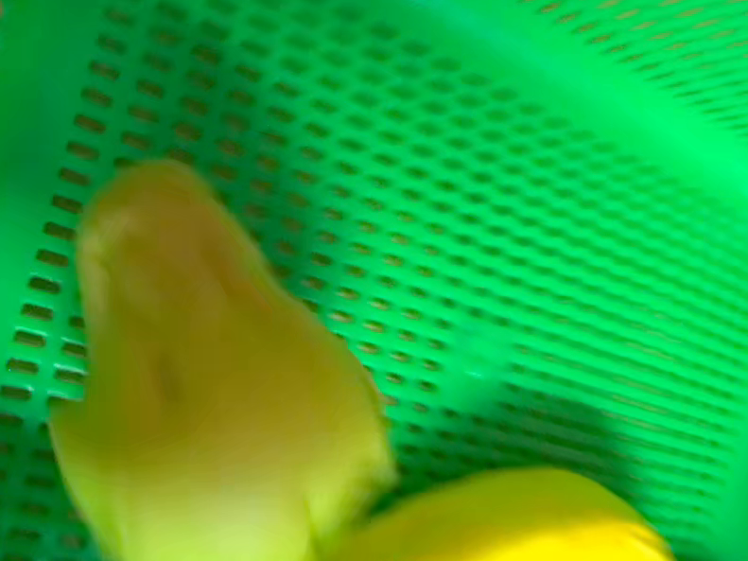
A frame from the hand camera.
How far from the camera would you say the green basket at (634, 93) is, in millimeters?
Maybe 223 mm.

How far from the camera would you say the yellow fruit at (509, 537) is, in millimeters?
Maybe 184 mm.

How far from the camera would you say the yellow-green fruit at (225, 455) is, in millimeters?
Maybe 132 mm.

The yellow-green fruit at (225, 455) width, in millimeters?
That'd be about 80 mm.

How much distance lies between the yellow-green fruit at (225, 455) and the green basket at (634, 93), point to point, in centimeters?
Best guess: 18.4 cm.

